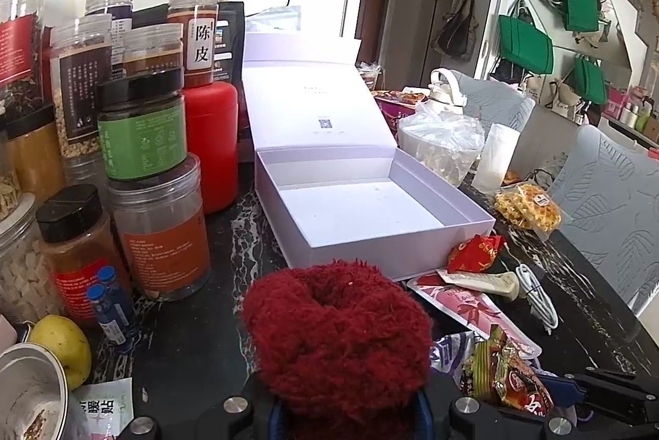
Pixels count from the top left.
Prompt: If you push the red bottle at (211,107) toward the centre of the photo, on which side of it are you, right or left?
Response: left

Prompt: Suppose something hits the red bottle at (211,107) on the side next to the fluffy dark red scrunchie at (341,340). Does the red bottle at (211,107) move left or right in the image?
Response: left

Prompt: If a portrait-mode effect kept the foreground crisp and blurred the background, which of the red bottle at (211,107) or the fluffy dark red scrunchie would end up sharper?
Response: the fluffy dark red scrunchie

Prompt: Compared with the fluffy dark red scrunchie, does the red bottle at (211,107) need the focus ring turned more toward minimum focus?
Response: no

